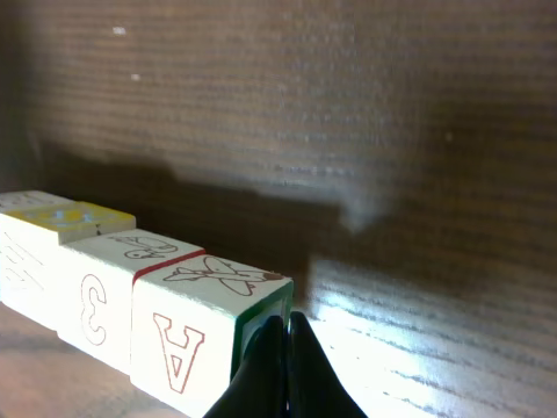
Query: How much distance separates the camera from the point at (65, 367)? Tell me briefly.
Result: From the lens, the point at (65, 367) is about 16.9 centimeters away.
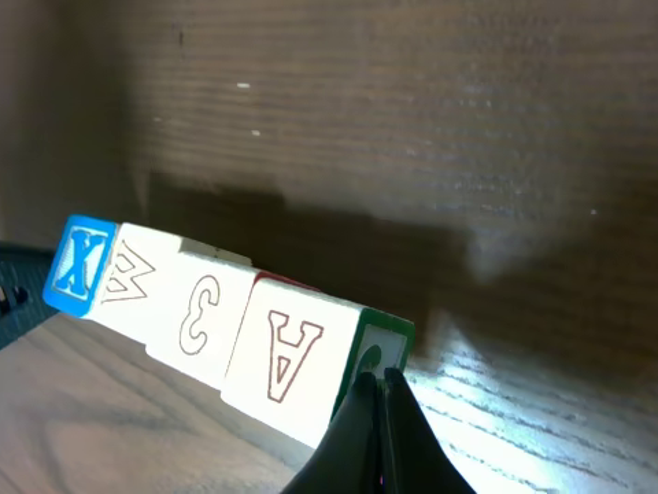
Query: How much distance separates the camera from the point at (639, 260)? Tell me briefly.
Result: From the lens, the point at (639, 260) is about 9.7 centimeters away.
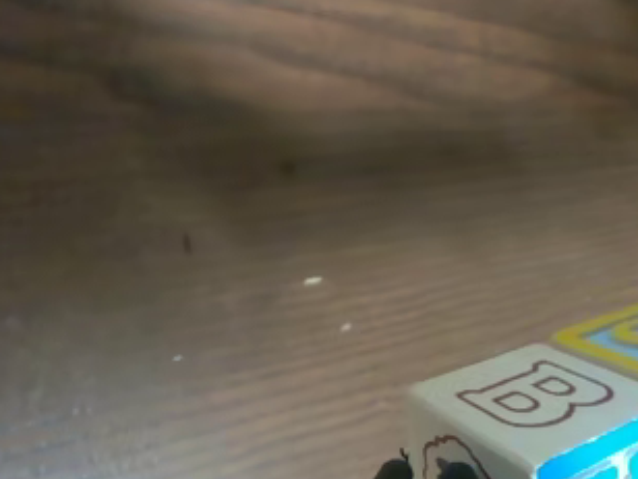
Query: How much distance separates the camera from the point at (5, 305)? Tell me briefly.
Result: From the lens, the point at (5, 305) is about 17.3 centimeters away.
